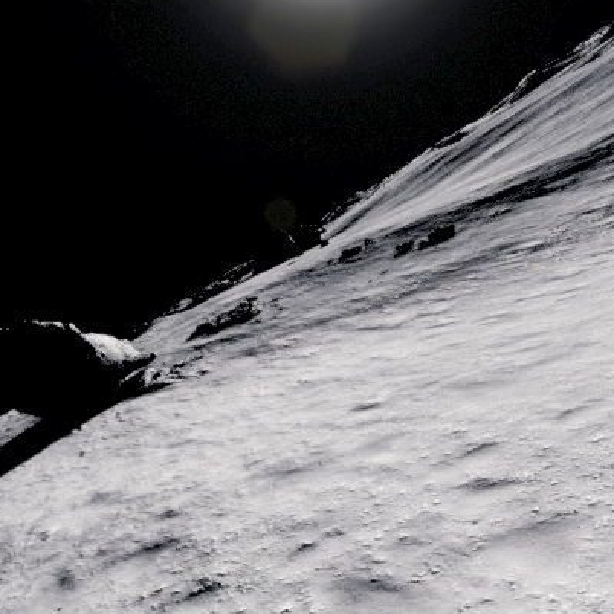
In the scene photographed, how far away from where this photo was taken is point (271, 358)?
2142 cm

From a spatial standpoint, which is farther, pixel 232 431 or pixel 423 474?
pixel 232 431

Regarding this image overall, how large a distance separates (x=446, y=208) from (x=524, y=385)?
37013 mm

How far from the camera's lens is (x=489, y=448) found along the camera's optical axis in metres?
7.08

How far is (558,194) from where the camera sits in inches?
1283

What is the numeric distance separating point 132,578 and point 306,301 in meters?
25.1

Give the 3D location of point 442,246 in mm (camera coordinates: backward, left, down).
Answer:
(-32907, -8760, -3975)

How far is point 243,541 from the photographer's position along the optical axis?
23.2 feet

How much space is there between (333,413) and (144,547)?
5.10 m

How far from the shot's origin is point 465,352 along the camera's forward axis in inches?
507

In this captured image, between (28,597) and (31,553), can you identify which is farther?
(31,553)

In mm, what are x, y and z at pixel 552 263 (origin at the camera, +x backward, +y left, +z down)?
(-20618, -9836, -1769)

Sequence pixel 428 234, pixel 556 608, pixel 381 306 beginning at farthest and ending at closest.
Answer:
pixel 428 234, pixel 381 306, pixel 556 608

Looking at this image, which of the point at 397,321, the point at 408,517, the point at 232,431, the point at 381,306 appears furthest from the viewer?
the point at 381,306

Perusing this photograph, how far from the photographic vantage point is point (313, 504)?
738cm

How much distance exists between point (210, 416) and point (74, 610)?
890 cm

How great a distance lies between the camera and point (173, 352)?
30.4 m

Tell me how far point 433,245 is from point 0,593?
30787 millimetres

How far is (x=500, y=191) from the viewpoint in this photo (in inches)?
1605

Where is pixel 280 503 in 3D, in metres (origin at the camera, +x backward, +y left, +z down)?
(-7.89, 0.46, 3.15)

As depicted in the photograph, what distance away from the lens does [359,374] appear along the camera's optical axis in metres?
14.5

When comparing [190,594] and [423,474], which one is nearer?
[190,594]

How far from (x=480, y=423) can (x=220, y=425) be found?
8383mm
